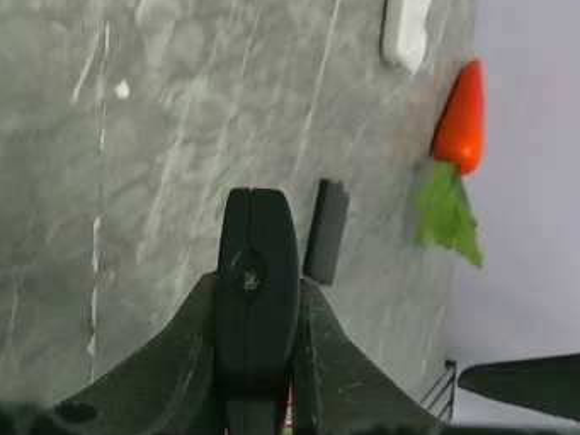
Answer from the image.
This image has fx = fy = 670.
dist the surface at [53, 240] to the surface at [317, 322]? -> 0.113 meters.
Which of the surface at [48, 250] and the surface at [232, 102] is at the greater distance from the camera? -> The surface at [232, 102].
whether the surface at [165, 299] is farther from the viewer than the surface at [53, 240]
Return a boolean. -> True
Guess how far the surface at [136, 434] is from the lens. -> 0.068 meters.
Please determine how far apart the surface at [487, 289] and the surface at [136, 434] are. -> 0.754 meters.
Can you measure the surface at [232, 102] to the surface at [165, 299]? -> 0.088 meters.
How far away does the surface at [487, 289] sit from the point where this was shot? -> 0.778 meters.
